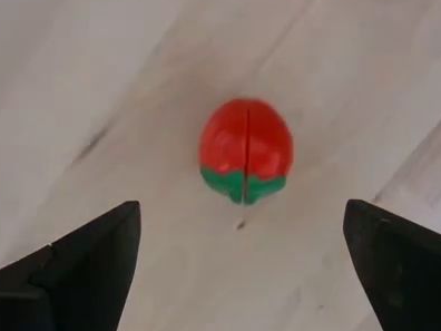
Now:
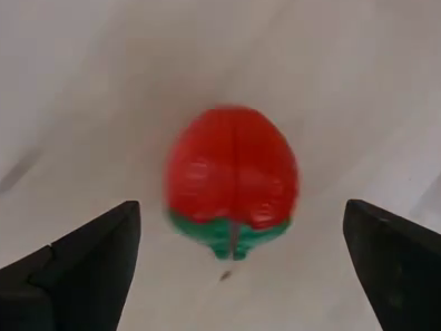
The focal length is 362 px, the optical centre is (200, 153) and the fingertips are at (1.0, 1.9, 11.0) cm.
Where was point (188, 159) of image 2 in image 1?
[215, 133]
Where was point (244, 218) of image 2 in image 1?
[252, 173]
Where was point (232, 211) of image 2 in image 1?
[244, 169]
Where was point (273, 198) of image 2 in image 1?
[274, 162]
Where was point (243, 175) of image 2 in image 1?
[253, 146]
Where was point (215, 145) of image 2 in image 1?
[234, 125]
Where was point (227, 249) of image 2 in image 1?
[240, 197]
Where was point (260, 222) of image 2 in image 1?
[264, 175]
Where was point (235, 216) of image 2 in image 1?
[246, 173]
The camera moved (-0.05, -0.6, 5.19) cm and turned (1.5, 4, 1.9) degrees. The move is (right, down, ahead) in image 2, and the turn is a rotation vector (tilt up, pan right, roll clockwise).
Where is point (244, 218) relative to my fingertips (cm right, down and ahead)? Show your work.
Same point in image 1: (252, 173)
Lens distortion: small
With the camera's turn undone = (252, 173) rotated by (-1.5, -4, -1.9) degrees = (227, 181)
Disparity in y = 181 − 218 = -37 px
Pixels from centre = 181 − 153 = 28 px
Depth = (focal length × move down − pixels from centre × move ahead) / disparity = (362 × (-0.6) − 28 × 5.19) / (-37) = (-217.2 − 145.32) / (-37) = -362.52 / (-37) = 9.8 cm
Right of the camera = (x − centre x) × depth / focal length = (244 − 200) × 9.8 / 362 = 1.2 cm
Down from the camera = (y − centre y) × depth / focal length = (218 − 153) × 9.8 / 362 = 1.8 cm
Offset = (right, down, depth) − fingertips = (1.2, 1.8, 9.8) − (1.0, 1.9, 11.0) = (0.2, -0.1, -1.2) cm
Between the fingers? yes
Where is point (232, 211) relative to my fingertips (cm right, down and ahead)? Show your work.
Same point in image 1: (244, 169)
Lens distortion: small
With the camera's turn undone = (244, 169) rotated by (-1.5, -4, -1.9) degrees = (219, 177)
Disparity in y = 177 − 211 = -34 px
Pixels from centre = 177 − 153 = 24 px
Depth = (focal length × move down − pixels from centre × move ahead) / disparity = (362 × (-0.6) − 24 × 5.19) / (-34) = (-217.2 − 124.56) / (-34) = -341.76 / (-34) = 10.1 cm
Right of the camera = (x − centre x) × depth / focal length = (232 − 200) × 10.1 / 362 = 0.9 cm
Down from the camera = (y − centre y) × depth / focal length = (211 − 153) × 10.1 / 362 = 1.6 cm
Offset = (right, down, depth) − fingertips = (0.9, 1.6, 10.1) − (1.0, 1.9, 11.0) = (-0.1, -0.3, -0.9) cm
Between the fingers? yes
